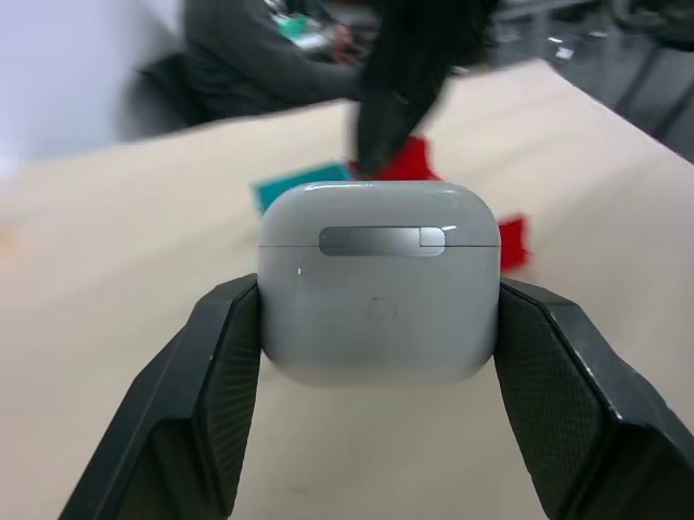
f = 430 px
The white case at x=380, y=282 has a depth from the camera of 3 inches.
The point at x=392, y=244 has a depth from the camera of 3 inches.
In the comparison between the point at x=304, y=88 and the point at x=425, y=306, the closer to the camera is the point at x=425, y=306.
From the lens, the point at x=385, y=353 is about 3 inches away.
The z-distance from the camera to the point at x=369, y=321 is 3 inches.
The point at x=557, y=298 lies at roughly 3 inches from the camera.
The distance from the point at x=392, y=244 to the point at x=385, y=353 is 1 inch.
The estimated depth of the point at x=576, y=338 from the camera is 3 inches.
